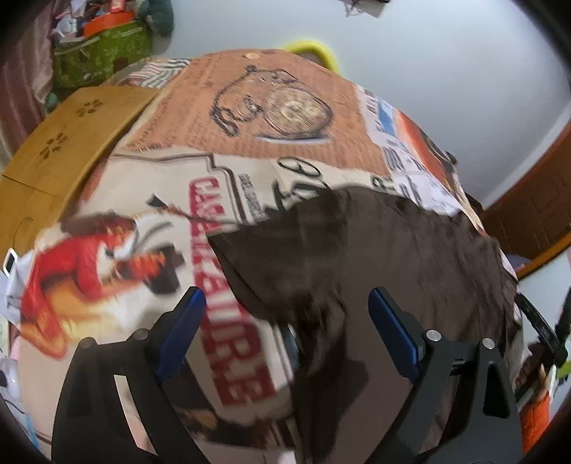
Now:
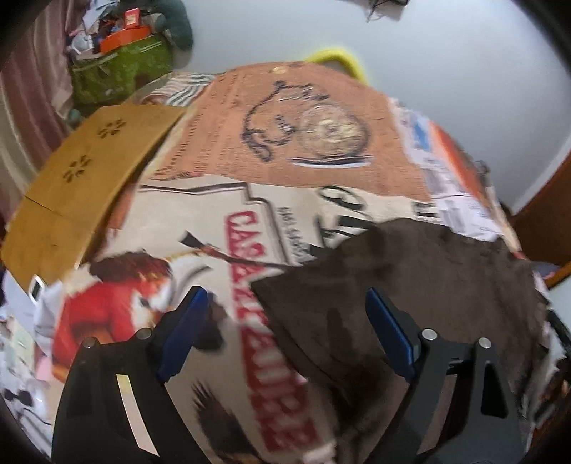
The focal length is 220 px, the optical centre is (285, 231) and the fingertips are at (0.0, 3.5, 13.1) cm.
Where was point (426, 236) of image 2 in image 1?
[382, 204]
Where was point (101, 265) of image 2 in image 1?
[72, 223]
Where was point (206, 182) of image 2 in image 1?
[174, 152]
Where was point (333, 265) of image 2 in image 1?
[288, 224]
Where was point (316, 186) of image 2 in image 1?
[277, 158]
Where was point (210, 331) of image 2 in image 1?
[167, 276]
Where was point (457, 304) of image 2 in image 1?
[414, 265]
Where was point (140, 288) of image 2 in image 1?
[106, 240]
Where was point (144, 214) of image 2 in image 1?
[115, 180]
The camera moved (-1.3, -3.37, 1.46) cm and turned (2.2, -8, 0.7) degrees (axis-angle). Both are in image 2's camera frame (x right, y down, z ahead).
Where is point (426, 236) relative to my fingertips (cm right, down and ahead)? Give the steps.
Same point in image 1: (382, 204)
Lens distortion: too large to triangulate
Depth by eye: about 21.1 cm
Right of the camera: about 15.9 cm
Down from the camera: about 0.6 cm
Offset = (right, down, depth) - fingertips = (15.9, 0.6, 21.1) - (0.0, 3.5, 13.1) = (15.9, -2.9, 8.0) cm
Between the fingers? no
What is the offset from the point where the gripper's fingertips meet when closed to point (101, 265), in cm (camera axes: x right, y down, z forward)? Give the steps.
Same point in image 1: (72, 223)
Lens distortion: too large to triangulate
Depth by eye: about 16.2 cm
Right of the camera: about -18.6 cm
Down from the camera: about 3.4 cm
Offset = (right, down, depth) - fingertips = (-18.6, 3.4, 16.2) - (0.0, 3.5, 13.1) = (-18.6, -0.1, 3.1) cm
Between the fingers? no
